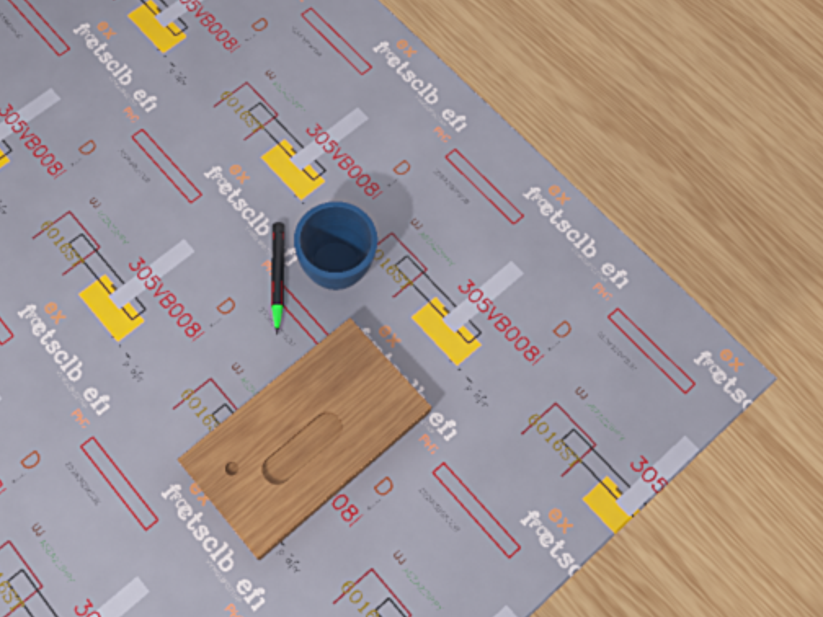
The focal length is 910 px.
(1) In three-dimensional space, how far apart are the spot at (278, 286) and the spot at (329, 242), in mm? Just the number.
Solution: 52
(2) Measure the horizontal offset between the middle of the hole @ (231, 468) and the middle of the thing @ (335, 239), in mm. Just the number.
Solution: 172
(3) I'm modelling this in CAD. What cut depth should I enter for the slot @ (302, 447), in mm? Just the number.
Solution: 6
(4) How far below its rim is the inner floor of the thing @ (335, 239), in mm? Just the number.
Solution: 45
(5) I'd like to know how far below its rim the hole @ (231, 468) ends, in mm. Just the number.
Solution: 5
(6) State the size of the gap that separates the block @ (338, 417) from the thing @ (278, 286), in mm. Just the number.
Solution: 28
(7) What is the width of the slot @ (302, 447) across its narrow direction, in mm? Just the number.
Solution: 21
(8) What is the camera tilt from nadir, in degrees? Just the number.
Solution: 20
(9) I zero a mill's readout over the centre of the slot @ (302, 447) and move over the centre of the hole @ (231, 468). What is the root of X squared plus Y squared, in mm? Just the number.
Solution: 50
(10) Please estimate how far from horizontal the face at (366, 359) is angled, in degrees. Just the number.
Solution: 0
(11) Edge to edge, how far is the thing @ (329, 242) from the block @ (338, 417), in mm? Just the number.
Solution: 22
